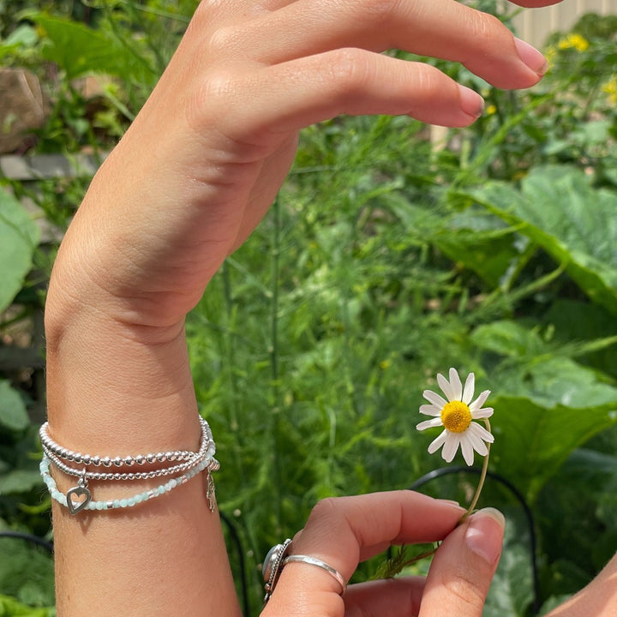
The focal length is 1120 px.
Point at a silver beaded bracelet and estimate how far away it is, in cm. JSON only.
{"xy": [84, 493], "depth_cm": 36.7}
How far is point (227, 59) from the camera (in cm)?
31.9
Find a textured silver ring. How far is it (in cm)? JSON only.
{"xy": [274, 566], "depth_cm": 37.4}
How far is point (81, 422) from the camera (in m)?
0.37
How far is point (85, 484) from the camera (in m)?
0.37
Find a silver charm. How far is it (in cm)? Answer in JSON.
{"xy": [211, 492], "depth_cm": 39.5}
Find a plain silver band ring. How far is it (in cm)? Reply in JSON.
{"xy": [318, 565], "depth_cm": 35.9}
